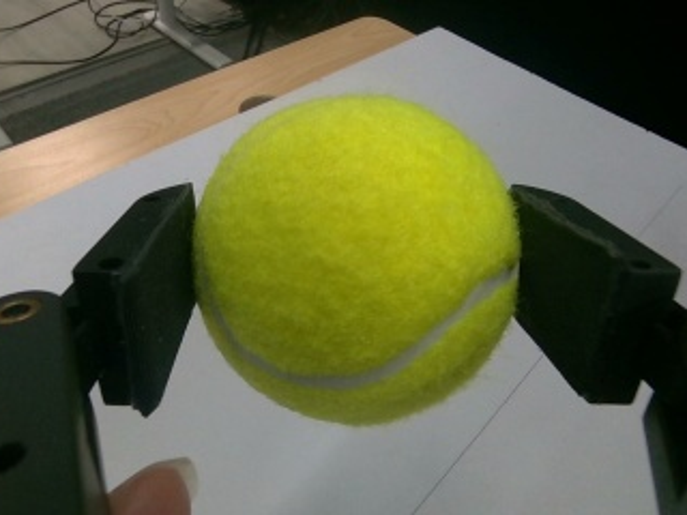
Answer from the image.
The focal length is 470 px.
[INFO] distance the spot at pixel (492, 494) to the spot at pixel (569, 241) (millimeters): 187
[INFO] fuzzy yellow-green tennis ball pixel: (357, 258)
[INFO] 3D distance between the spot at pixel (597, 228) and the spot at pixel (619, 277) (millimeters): 13
